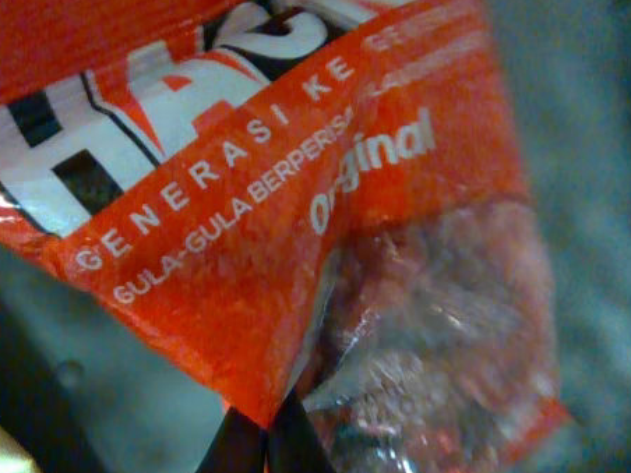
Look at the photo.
How far away does the point at (240, 89) sit from the point where this was shot?
a: 9.5 centimetres b: 5.1 centimetres c: 1.5 centimetres d: 2.8 centimetres
Answer: a
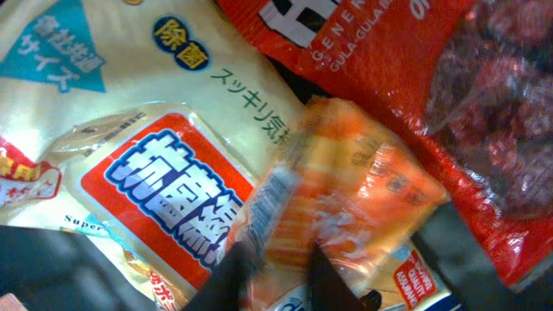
How far away does the point at (72, 249) sit from the point where this was shot?
a: 10.0 centimetres b: 14.1 centimetres
Answer: b
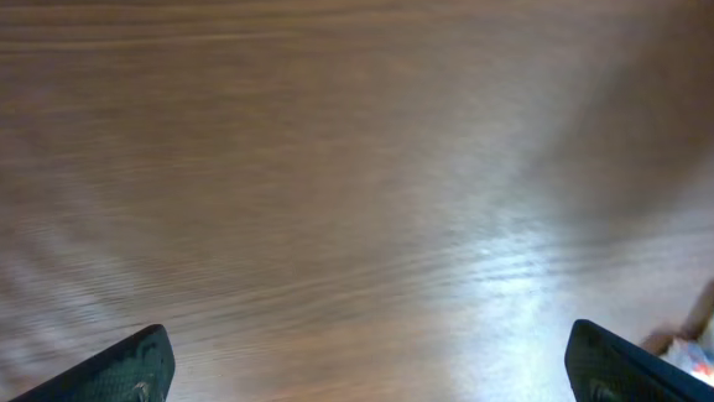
How far away does the point at (98, 235) sit from the point where this was shot?
a: 13.2 centimetres b: 20.9 centimetres c: 5.3 centimetres d: 8.4 centimetres
Answer: b
